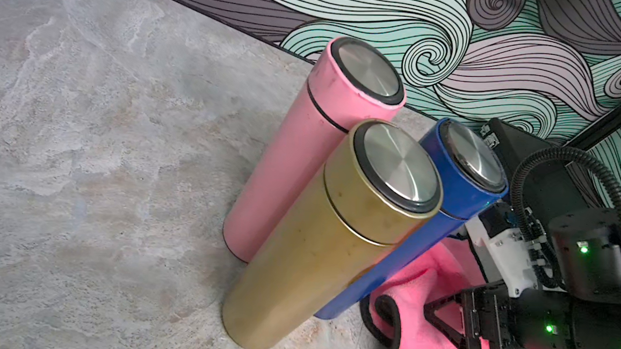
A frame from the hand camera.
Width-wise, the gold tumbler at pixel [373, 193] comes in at 0.058 m.
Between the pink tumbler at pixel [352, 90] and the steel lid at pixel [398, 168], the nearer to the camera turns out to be the steel lid.
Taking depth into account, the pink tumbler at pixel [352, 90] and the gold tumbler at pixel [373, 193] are 0.070 m apart.
